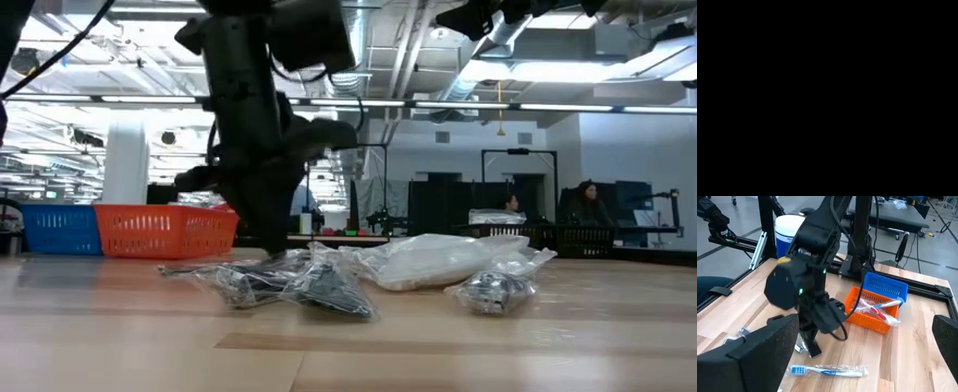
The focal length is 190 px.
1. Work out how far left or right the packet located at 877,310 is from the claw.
69 millimetres right
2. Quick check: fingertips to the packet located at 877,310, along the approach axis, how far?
370 millimetres
